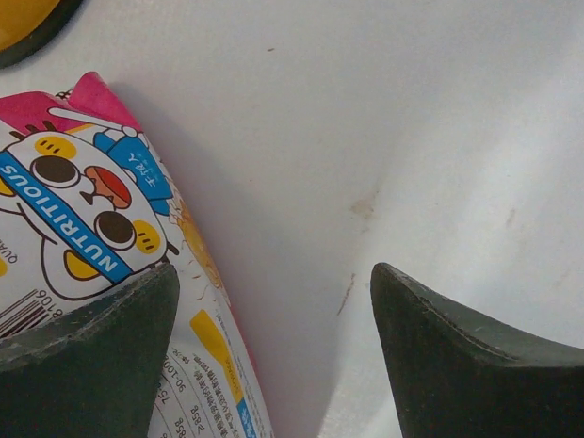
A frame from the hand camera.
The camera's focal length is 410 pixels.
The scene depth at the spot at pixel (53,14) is 7.9 inches.
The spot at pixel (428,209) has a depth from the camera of 7.4 inches.
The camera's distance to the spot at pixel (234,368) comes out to 6.3 inches.
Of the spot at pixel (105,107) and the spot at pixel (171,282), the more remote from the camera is the spot at pixel (105,107).
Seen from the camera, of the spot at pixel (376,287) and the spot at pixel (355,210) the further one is the spot at pixel (355,210).
